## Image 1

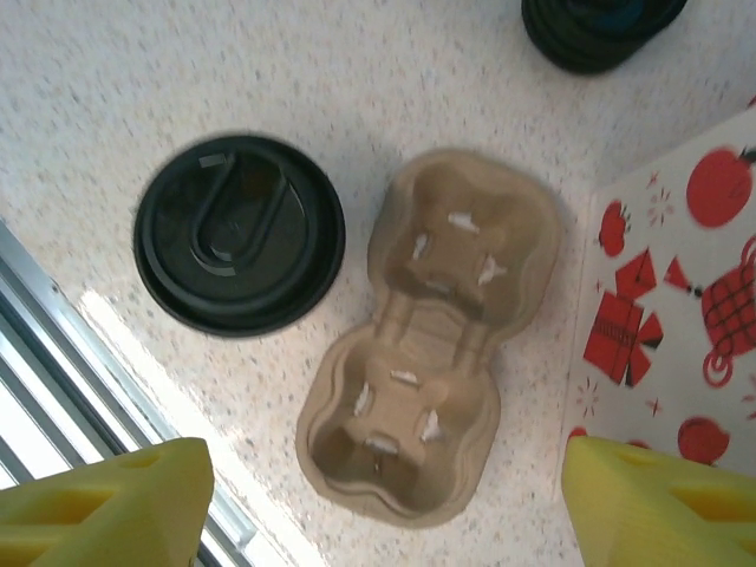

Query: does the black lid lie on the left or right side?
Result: left
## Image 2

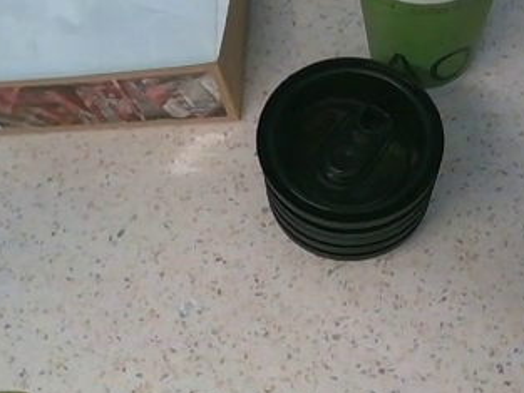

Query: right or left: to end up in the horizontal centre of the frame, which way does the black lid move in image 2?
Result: left
